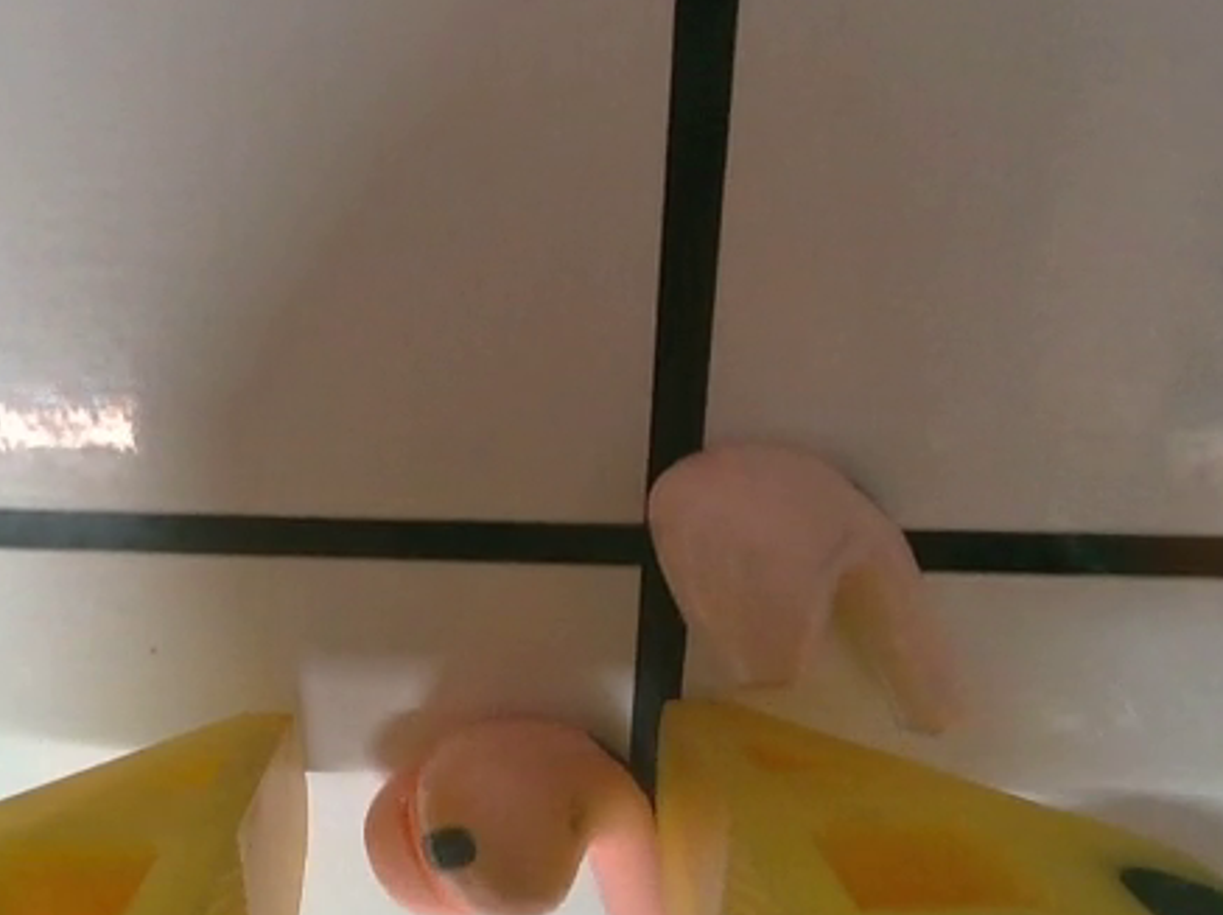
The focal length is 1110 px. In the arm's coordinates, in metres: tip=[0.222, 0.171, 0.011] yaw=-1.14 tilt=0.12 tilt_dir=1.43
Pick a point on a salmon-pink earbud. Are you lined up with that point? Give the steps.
Salmon-pink earbud: at (488, 829)
Spot straight below the gripper: (477, 766)
Offset right in the picture ≈ 0.001 m
Offset up in the picture ≈ 0.000 m
Picture right, in the arm's axes = (cos(yaw), sin(yaw)) = (cos(-1.14), sin(-1.14)) = (0.418, -0.909)
Picture up, in the arm's axes = (-sin(yaw), cos(yaw)) = (0.909, 0.418)
Move = offset right × picture right + offset up × picture up = 0.001 × (0.418, -0.909) + 0.000 × (0.909, 0.418) = (0.000, -0.001) m
Goal = tip + move = (0.222, 0.171) + (0.000, -0.001) = (0.222, 0.170) m
Length of the move = √(0.000² + (-0.001)²) = 0.001 m
Lined up (within 0.02 m)? 0.001 < 0.02, so yes
